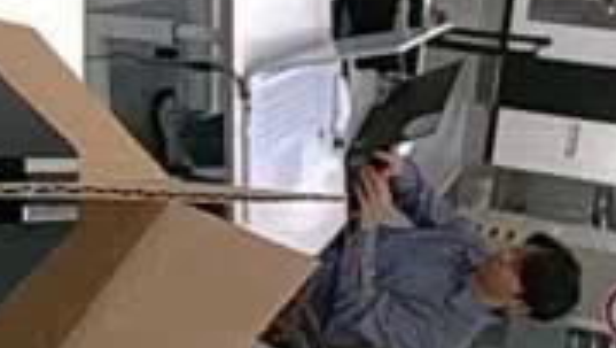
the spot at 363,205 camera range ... 171cm.
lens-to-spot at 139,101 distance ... 211cm.
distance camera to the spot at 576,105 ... 940cm.
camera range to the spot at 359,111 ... 169cm.
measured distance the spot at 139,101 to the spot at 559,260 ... 121cm.
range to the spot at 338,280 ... 190cm.
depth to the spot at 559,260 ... 190cm.
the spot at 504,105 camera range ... 978cm.
